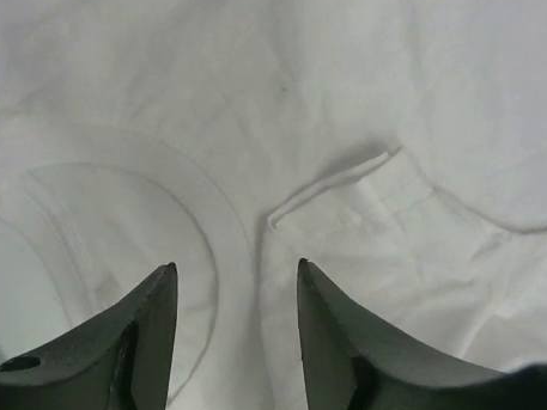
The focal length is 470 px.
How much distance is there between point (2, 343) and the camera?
226 millimetres

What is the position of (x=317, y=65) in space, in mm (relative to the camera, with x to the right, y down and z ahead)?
(21, -66, 224)

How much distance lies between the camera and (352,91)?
0.228 meters

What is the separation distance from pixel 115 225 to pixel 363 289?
0.428 feet

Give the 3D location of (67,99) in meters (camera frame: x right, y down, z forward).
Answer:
(-0.095, -0.048, 0.210)

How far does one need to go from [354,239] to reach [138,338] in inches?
6.52

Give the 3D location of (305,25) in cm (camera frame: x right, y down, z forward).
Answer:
(1.5, -8.3, 22.0)

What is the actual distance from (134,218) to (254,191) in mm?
60

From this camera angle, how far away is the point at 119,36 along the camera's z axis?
8.22 inches

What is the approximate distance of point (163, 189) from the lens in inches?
8.80

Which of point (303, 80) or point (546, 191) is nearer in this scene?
point (303, 80)

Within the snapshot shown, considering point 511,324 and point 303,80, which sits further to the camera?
point 511,324

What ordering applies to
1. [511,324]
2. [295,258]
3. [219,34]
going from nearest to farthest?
1. [219,34]
2. [295,258]
3. [511,324]

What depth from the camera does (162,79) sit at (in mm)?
215

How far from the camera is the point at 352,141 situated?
0.763 feet

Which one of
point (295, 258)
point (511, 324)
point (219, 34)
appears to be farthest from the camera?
point (511, 324)

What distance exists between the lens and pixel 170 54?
0.213m

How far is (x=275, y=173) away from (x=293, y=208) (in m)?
0.020

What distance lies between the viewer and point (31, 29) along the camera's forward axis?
20.3 cm

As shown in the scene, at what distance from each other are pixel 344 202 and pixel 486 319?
0.343 feet

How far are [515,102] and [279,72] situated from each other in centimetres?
11.9

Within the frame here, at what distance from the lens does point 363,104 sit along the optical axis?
230 millimetres
